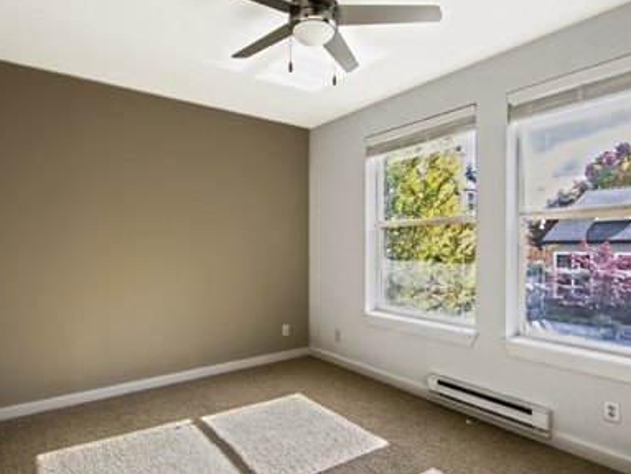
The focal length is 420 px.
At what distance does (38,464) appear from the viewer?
2.27 meters

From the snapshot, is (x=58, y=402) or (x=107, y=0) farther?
(x=58, y=402)

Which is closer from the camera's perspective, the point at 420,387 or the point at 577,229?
the point at 577,229

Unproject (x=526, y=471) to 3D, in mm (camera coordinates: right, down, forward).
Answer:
(1168, 1311, 2290)

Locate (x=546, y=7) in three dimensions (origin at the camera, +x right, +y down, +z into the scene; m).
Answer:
(1.27, -1.27, 2.43)

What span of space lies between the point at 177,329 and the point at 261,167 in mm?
1812

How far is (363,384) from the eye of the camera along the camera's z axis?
3.68 meters

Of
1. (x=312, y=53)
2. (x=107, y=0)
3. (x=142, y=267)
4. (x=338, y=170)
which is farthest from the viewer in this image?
(x=338, y=170)

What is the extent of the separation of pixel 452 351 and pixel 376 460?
3.74 ft

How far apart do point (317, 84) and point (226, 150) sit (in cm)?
112

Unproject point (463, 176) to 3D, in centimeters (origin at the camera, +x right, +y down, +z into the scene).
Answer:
(115, -46, 334)

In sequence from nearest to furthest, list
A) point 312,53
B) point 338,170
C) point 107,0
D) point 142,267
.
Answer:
point 107,0
point 312,53
point 142,267
point 338,170

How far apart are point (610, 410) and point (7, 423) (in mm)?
3874

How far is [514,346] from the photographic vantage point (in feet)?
9.13

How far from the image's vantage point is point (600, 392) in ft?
7.86

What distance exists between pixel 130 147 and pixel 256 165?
1.22 metres

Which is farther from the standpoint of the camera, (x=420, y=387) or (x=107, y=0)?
(x=420, y=387)

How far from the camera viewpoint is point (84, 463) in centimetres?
230

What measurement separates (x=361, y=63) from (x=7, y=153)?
2641mm

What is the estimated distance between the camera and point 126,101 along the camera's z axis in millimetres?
3478

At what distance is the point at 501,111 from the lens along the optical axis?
296 centimetres

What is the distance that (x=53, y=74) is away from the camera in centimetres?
317

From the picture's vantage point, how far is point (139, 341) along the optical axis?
137 inches
